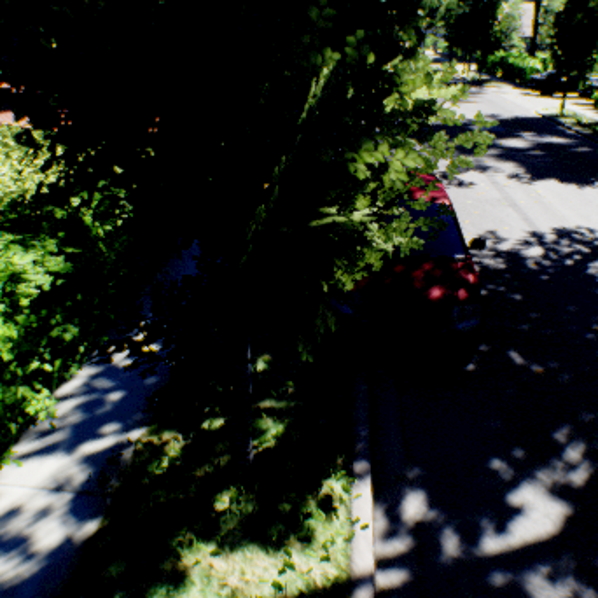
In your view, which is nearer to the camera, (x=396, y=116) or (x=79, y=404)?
(x=396, y=116)

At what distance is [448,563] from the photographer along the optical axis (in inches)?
177

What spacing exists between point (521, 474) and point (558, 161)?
14439 mm

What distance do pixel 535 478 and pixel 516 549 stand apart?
855 millimetres

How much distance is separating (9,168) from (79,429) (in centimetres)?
885

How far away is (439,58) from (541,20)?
1356 cm

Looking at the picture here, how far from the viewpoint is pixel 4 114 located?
1706cm

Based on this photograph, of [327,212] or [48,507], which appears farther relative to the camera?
[48,507]

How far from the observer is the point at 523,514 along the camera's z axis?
4906 mm

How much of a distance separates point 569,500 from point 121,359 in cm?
472

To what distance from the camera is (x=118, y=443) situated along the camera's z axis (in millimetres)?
5385

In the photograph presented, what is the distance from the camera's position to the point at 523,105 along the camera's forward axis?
29.2 meters

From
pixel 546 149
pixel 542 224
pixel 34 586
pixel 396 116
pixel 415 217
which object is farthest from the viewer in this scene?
pixel 546 149

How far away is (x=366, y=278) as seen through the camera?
21.1 feet

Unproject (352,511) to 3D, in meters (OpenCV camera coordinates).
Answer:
(0.43, 1.65, 4.75)

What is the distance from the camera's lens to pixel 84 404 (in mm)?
5858

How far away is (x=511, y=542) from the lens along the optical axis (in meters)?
4.66

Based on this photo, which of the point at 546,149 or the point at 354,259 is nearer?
the point at 354,259

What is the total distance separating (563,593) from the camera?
430 cm

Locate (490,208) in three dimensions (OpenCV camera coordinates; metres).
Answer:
(4.32, -2.09, 12.40)

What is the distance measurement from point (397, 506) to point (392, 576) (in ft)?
2.14

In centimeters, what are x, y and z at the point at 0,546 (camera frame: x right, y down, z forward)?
(-218, 177, 441)

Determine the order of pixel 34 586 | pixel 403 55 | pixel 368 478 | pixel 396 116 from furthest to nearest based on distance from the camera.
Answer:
pixel 368 478 > pixel 34 586 > pixel 403 55 > pixel 396 116
